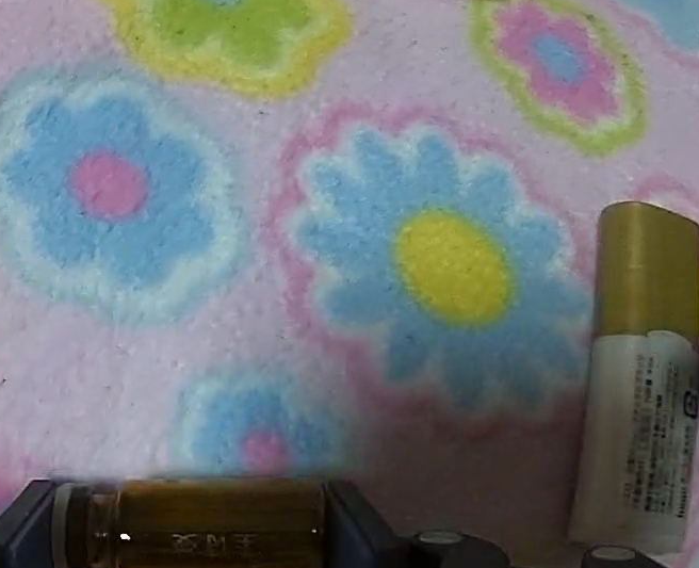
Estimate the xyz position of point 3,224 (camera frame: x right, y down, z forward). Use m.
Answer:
(-0.073, -0.013, 0.157)

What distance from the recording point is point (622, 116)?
0.699 feet

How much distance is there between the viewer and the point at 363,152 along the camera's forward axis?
0.611ft

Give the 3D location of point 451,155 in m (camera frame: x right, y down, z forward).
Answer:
(0.025, -0.031, 0.193)

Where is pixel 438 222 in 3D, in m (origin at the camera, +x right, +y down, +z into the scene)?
(0.021, -0.014, 0.187)

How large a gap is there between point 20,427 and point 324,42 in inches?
4.57

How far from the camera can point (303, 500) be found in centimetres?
13.8

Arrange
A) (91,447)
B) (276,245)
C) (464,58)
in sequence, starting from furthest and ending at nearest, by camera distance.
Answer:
(464,58) > (276,245) > (91,447)

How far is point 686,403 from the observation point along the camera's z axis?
0.174 metres

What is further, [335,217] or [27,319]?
[335,217]

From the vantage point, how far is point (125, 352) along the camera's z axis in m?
0.159

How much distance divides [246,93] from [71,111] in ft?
0.134

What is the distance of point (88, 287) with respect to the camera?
16.0 centimetres

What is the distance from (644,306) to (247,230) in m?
0.093

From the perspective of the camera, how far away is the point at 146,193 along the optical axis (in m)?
0.169

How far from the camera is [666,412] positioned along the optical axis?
171 mm

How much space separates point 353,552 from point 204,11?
0.132 meters

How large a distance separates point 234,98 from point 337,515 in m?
0.100

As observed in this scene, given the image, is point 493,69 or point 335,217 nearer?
point 335,217

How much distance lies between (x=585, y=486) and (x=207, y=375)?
8.8 centimetres

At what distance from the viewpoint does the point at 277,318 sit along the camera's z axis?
17.0 cm

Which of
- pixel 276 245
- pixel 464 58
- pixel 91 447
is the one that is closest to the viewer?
pixel 91 447

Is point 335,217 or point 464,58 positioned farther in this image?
point 464,58
